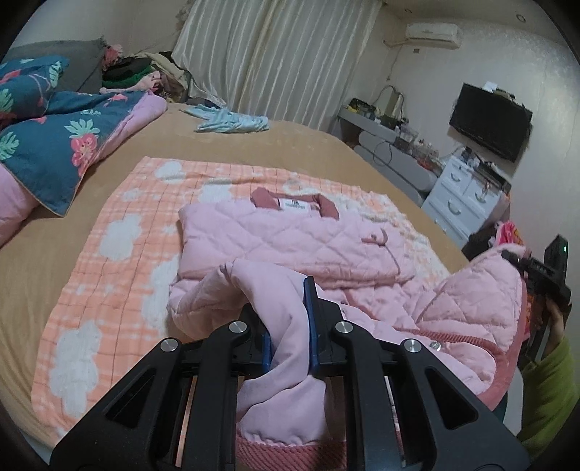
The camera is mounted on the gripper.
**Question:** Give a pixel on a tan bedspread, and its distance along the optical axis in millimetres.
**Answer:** (x=290, y=145), 1144 millimetres

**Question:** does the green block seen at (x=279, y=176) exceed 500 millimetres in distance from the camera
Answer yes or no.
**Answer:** I don't see the green block anywhere in the frame.

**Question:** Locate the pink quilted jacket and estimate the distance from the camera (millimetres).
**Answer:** (x=290, y=235), 402 millimetres

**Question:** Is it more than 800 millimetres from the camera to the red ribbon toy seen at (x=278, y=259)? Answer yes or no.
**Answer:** I can't find the red ribbon toy in this picture.

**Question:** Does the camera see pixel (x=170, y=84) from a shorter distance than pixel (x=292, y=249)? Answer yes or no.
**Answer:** no

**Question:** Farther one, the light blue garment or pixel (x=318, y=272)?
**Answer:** The light blue garment is farther.

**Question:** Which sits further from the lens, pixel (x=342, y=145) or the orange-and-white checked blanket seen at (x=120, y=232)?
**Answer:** It's pixel (x=342, y=145).

